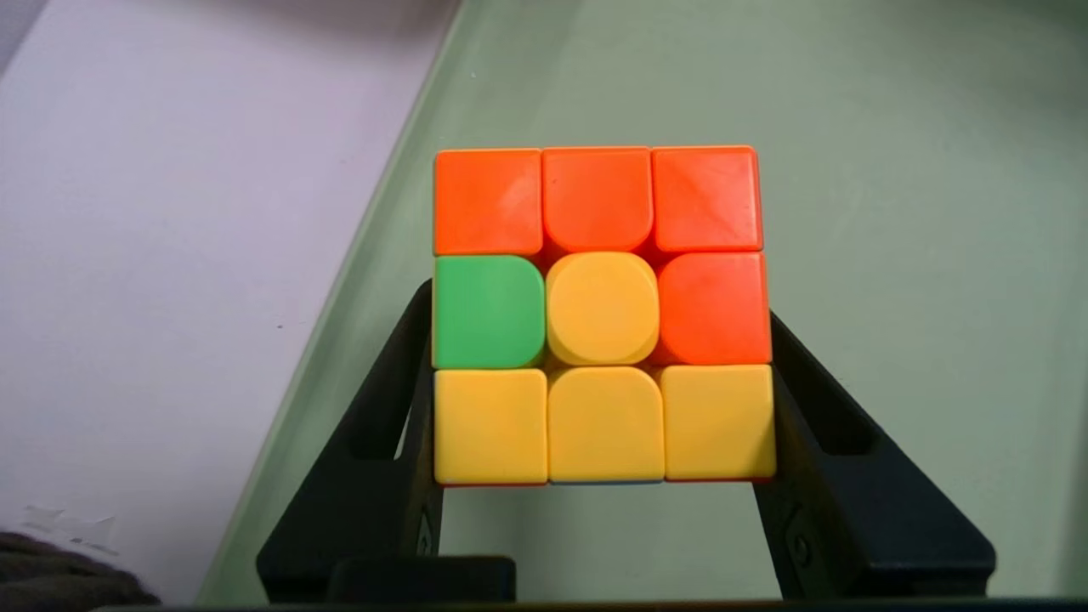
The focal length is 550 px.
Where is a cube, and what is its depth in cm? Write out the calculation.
Pixel: (489, 286)
Edge pixels: (488, 256), (488, 368)
Size in pixels = 368 - 256 = 112 px
Physical size ≈ 2.0 cm
Depth = focal length · physical size / size in pixels = 550 · 2.0 / 112 = 9.8 cm
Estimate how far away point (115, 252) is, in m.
0.205
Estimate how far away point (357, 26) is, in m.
0.224
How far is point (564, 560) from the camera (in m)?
0.180
